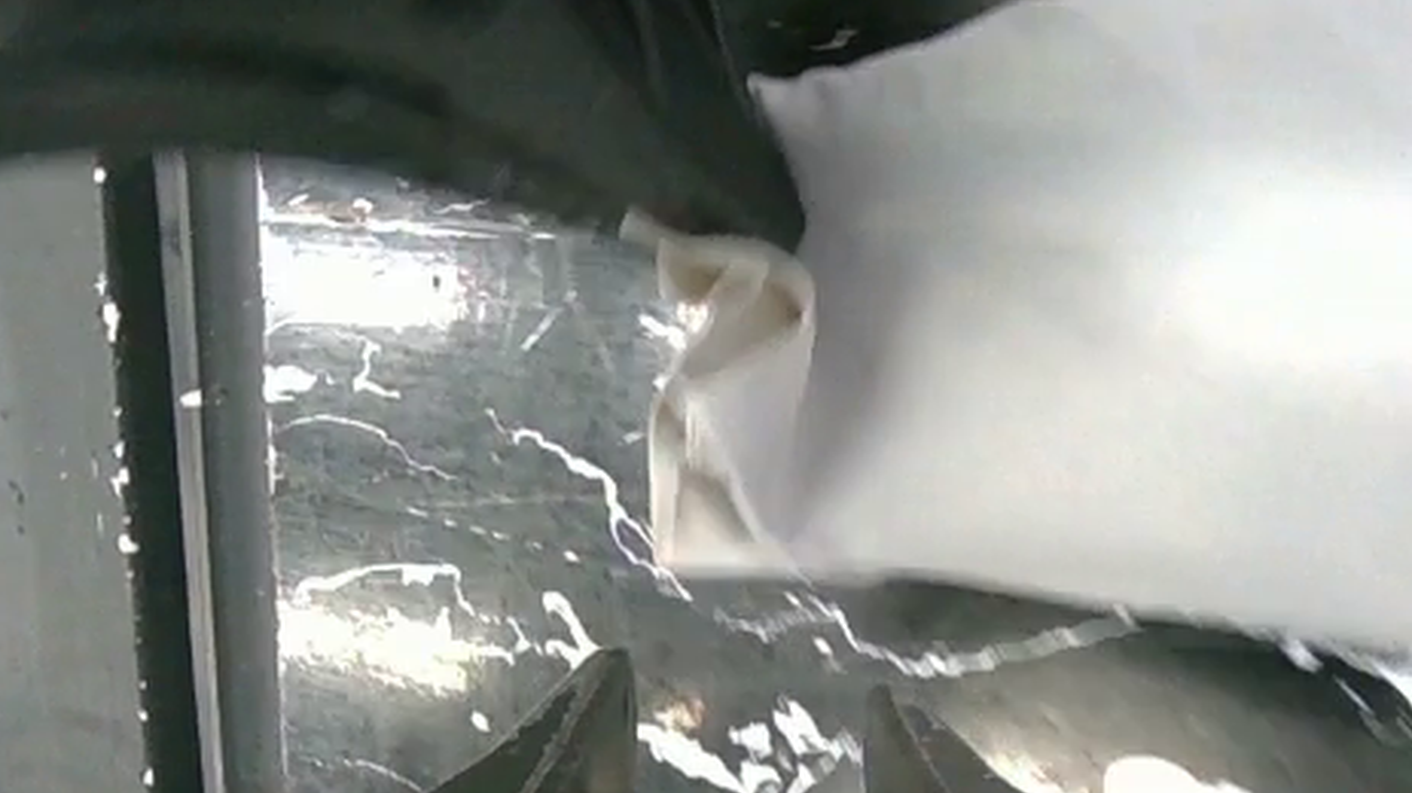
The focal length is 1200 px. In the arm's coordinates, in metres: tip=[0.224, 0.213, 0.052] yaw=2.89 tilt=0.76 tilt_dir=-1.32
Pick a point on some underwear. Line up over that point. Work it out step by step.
Underwear: pixel (1227, 269)
Where the gripper would land: (865, 617)
Gap right in the picture ≈ 0.051 m
Gap up in the picture ≈ 0.053 m
Picture right, in the arm's axes = (cos(yaw), sin(yaw)) = (cos(2.89), sin(2.89)) = (-0.969, 0.249)
Picture up, in the arm's axes = (-sin(yaw), cos(yaw)) = (-0.249, -0.969)
Move = gap right * picture right + gap up * picture up = 0.051 * (-0.969, 0.249) + 0.053 * (-0.249, -0.969) = (-0.063, -0.039) m
Target = tip + move = (0.224, 0.213) + (-0.063, -0.039) = (0.161, 0.174) m
Distance to move = sqrt((-0.063)^2 + (-0.039)^2) = 0.074 m
Lined up before moving (within 0.02 m)? 0.074 >= 0.02, so no
